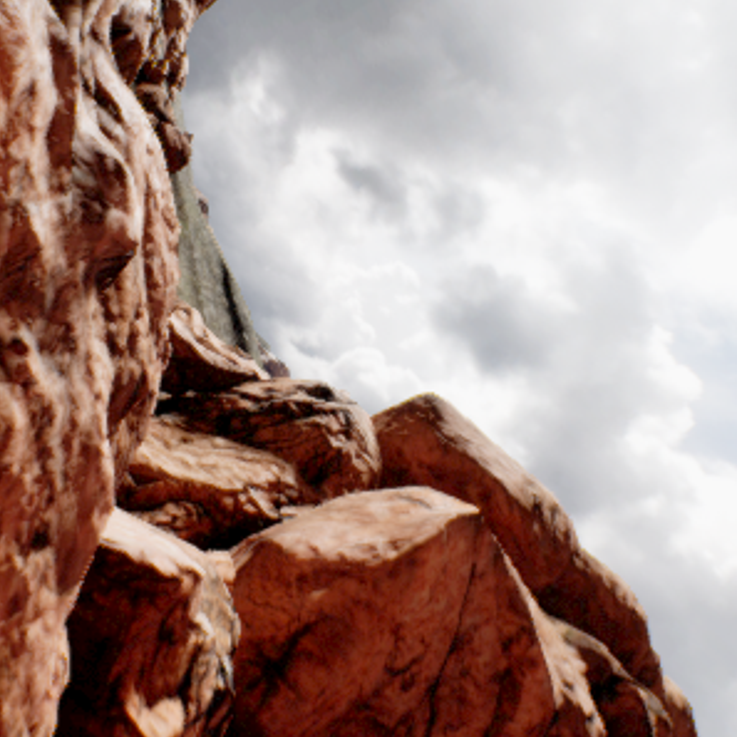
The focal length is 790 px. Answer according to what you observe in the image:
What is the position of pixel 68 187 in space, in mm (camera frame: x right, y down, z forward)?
(-1988, -1203, 5009)

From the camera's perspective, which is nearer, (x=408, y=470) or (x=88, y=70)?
(x=88, y=70)

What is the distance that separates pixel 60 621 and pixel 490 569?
28.1m

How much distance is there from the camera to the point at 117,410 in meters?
7.69

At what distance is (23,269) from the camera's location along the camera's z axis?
4.70 meters

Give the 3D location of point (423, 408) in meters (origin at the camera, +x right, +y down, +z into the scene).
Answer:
(3.02, 2.08, 47.44)

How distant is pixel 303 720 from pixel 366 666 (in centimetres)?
300

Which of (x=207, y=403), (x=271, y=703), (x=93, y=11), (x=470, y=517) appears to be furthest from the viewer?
(x=207, y=403)

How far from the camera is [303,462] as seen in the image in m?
41.4

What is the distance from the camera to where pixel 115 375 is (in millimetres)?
7117

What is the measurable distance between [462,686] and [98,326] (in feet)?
97.7

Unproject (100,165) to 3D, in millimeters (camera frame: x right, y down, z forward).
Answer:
(-1963, -1492, 5532)

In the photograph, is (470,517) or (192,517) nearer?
(470,517)

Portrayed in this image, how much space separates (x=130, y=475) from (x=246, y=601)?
37.4 feet

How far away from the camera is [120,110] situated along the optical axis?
6.84 meters

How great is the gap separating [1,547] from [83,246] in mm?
2098

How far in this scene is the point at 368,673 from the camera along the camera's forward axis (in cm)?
2865

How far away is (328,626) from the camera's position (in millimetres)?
26784

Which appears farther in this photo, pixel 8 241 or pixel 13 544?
pixel 13 544

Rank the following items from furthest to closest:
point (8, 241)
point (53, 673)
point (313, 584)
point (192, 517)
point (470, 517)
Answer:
point (192, 517) > point (470, 517) > point (313, 584) > point (53, 673) > point (8, 241)

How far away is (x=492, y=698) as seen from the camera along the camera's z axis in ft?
110

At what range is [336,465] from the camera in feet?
136

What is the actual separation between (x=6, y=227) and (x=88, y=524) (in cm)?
309
